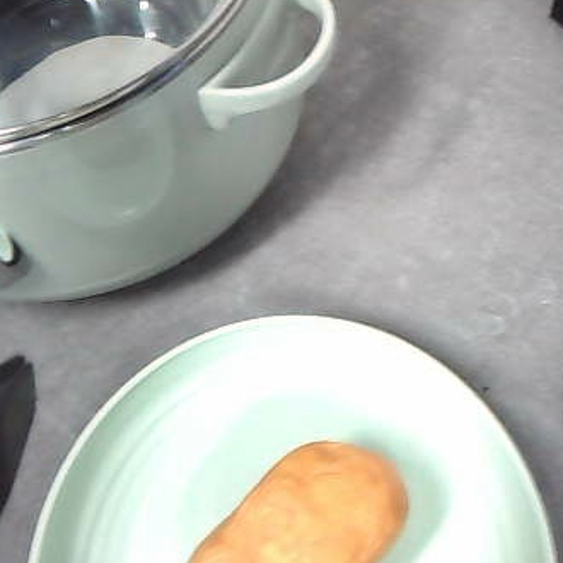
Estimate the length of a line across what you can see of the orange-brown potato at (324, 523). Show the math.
Physical size ≈ 6.6 cm
Opposite edges: (222, 523), (403, 523)
Size in pixels = 403 - 222 = 181 px
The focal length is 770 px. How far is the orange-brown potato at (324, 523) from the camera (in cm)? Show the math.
Depth = focal length × physical size / size in pixels = 770 × 6.6 / 181 = 28.1 cm
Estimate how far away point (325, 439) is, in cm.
33.7
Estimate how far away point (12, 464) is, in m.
0.108
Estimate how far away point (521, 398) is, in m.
0.345
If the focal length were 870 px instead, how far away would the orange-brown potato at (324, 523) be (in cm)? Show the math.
Depth = focal length × physical size / size in pixels = 870 × 6.6 / 181 = 31.7 cm
